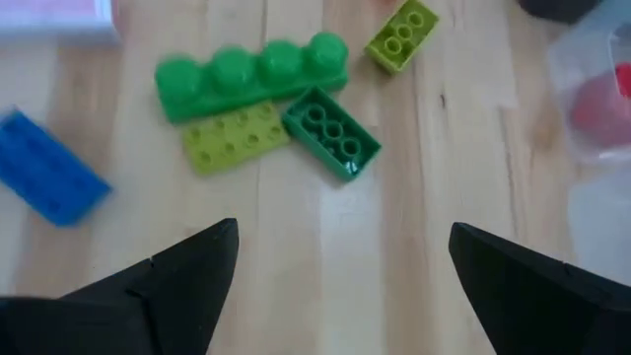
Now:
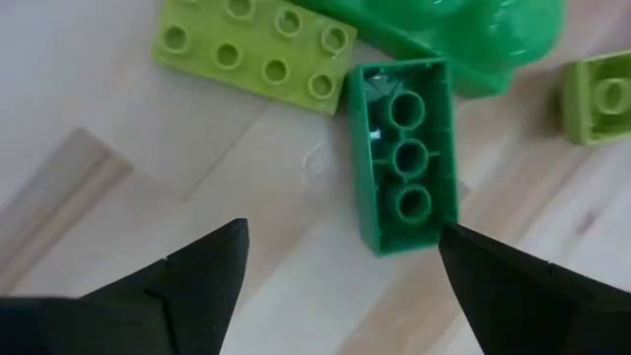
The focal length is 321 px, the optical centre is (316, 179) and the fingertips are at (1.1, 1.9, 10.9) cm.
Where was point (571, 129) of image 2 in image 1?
[390, 70]
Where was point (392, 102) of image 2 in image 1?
[308, 114]
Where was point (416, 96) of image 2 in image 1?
[315, 105]
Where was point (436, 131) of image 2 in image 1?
[335, 112]
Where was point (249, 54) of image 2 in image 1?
[237, 141]
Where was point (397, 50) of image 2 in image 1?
[293, 94]
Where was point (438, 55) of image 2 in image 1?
[310, 84]
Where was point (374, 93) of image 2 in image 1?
[297, 117]
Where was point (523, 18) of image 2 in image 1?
[326, 50]
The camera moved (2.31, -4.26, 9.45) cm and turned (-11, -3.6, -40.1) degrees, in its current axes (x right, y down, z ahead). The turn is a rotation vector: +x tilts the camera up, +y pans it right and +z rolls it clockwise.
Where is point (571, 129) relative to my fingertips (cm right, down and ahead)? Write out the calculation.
Same point in image 1: (390, 70)
Lens distortion: small
With the camera's turn undone = (390, 70) rotated by (11, 3.6, 40.1) degrees = (496, 88)
Disparity in x = 496 - 571 = -75 px
Pixels from centre = 496 - 316 = 180 px
Depth = (focal length * move right - pixels from centre * move ahead) / disparity = (321 * 2.31 - 180 * 9.45) / (-75) = (741.51 - 1701) / (-75) = -959.49 / (-75) = 12.8 cm
Right of the camera = (x - centre x) * depth / focal length = (571 - 316) * 12.8 / 321 = 10.2 cm
Down from the camera = (y - centre y) * depth / focal length = (129 - 179) * 12.8 / 321 = -2.0 cm
Offset = (right, down, depth) - fingertips = (10.2, -2.0, 12.8) - (1.1, 1.9, 10.9) = (9.1, -3.9, 1.9) cm
Between the fingers? no
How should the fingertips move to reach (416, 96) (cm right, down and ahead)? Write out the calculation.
Same point in image 1: (315, 105)
Lens distortion: small
With the camera's turn undone = (315, 105) rotated by (11, 3.6, 40.1) degrees = (407, 66)
Disparity in y = 66 - 96 = -30 px
Pixels from centre = 66 - 179 = -113 px
Depth = (focal length * move down - pixels from centre * move ahead) / disparity = (321 * (-4.26) - (-113) * 9.45) / (-30) = (-1367.46 - (-1067.85)) / (-30) = -299.61 / (-30) = 10.0 cm
Right of the camera = (x - centre x) * depth / focal length = (416 - 316) * 10.0 / 321 = 3.1 cm
Down from the camera = (y - centre y) * depth / focal length = (96 - 179) * 10.0 / 321 = -2.6 cm
Offset = (right, down, depth) - fingertips = (3.1, -2.6, 10.0) - (1.1, 1.9, 10.9) = (2.0, -4.5, -0.9) cm
Between the fingers? no
